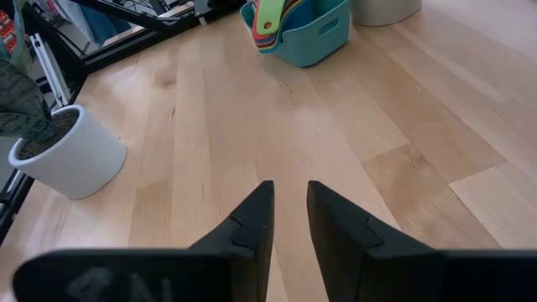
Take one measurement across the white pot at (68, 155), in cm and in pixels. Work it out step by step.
Real size ≈ 8.7 cm
Edge pixels: (44, 182), (98, 123)
Size in pixels = √((98 − 44)² + (182 − 123)²) = 80 px
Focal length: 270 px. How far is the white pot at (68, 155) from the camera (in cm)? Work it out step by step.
Depth = focal length × real size / size in pixels = 270 × 8.7 / 80 = 29.4 cm
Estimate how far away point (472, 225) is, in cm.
18.0
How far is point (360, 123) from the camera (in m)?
0.27
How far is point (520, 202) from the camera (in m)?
0.18
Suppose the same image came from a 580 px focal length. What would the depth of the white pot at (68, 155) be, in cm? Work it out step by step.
Depth = focal length × real size / size in pixels = 580 × 8.7 / 80 = 63.1 cm
